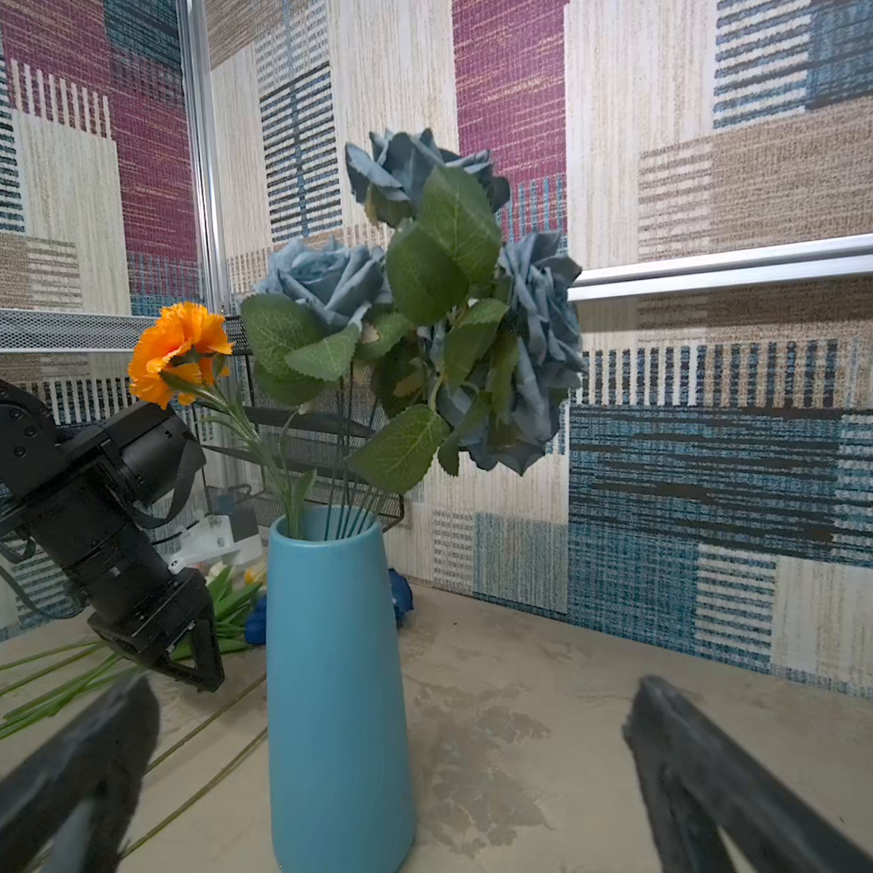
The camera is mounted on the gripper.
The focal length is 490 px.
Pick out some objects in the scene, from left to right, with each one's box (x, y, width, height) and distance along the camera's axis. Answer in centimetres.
1. orange artificial flower: [129, 303, 103, 105], 33.6 cm
2. blue flower: [244, 594, 23, 51], 58.4 cm
3. blue artificial rose: [255, 238, 138, 94], 24.5 cm
4. light blue vase: [266, 519, 149, 354], 29.3 cm
5. blue artificial rose: [346, 129, 164, 100], 24.2 cm
6. blue artificial rose: [429, 233, 157, 241], 24.1 cm

